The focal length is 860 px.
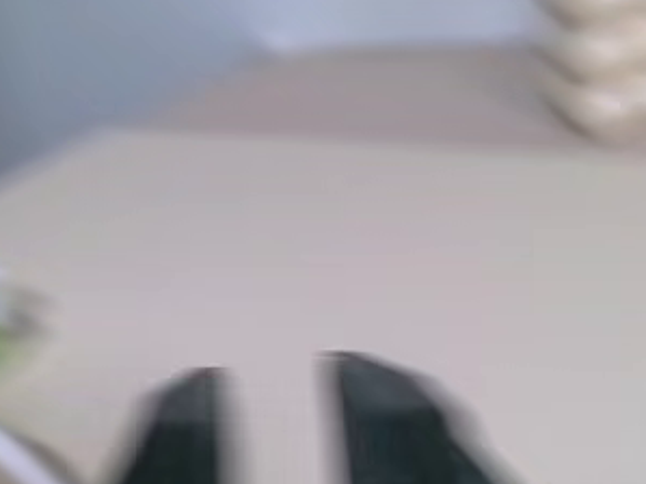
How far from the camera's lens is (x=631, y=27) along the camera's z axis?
0.466m

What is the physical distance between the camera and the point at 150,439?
3.07 inches

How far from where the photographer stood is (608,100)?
47.8 centimetres

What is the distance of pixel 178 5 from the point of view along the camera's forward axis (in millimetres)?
862

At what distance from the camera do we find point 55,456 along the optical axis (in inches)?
11.71

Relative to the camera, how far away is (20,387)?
1.157 feet

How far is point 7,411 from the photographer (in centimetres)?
33.7
